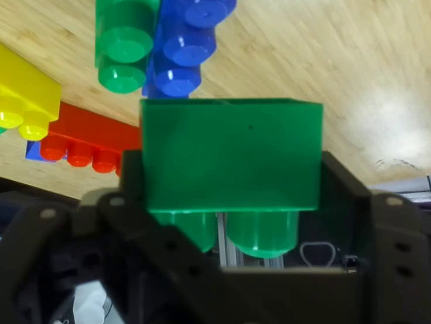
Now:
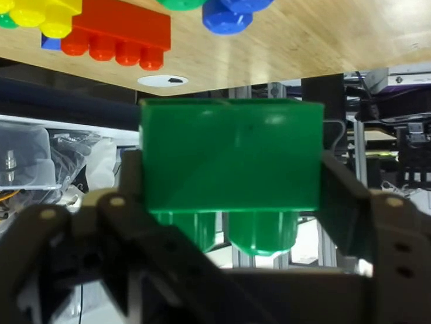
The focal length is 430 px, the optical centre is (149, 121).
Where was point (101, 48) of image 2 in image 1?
[78, 154]
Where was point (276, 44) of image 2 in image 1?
hidden
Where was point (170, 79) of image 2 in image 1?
hidden
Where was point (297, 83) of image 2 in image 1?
hidden
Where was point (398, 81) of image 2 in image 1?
hidden
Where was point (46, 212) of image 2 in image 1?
on the gripper
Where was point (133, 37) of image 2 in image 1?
[109, 146]
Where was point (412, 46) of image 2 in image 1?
[379, 162]
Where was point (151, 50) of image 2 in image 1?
hidden
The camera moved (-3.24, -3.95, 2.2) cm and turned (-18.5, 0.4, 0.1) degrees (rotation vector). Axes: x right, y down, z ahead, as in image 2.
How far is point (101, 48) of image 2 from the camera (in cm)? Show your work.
Same point in image 1: (78, 154)
Lens distortion: small
Without the rotation = (78, 154) rotated by (18.5, -0.4, -0.1) degrees = (73, 13)
Disparity in y = 13 − 48 = -35 px
Pixels from centre = 13 − 121 = -108 px
Depth = (focal length × move down − pixels from centre × move ahead) ÷ disparity = (430 × (-3.95) − (-108) × 2.2) ÷ (-35) = (-1698.5 − (-237.6)) ÷ (-35) = -1460.9 ÷ (-35) = 41.7 cm
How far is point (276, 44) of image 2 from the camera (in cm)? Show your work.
Same point in image 1: hidden, so can't triangulate
Estimated depth ≈ 58.9 cm
